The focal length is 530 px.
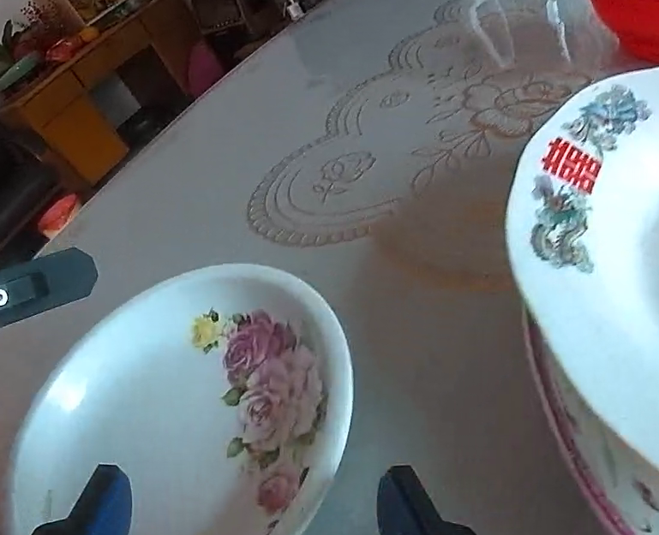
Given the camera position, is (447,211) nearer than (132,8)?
Yes

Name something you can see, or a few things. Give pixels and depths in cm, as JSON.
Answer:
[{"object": "table", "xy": [177, 147], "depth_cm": 42.2}]

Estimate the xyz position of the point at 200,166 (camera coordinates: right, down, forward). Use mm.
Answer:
(-91, -75, 371)

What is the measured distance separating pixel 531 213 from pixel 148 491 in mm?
162

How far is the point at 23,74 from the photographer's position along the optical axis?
225.1cm

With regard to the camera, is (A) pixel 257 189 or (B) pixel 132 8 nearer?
(A) pixel 257 189

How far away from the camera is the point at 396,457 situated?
0.155 m

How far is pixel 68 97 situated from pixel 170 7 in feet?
2.543

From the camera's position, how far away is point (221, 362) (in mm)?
205

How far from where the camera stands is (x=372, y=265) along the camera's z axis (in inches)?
8.79

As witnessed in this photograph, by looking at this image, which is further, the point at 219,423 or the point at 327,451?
the point at 219,423

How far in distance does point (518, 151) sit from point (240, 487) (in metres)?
0.197

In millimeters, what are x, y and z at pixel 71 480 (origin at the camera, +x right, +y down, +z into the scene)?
(-106, 87, 186)

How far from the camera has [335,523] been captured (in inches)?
5.70

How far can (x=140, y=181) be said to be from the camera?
1.314ft

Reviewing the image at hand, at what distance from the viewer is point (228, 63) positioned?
100.06 inches

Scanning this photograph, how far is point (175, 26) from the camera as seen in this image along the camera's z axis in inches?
103.22

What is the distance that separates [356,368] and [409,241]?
2.59 inches
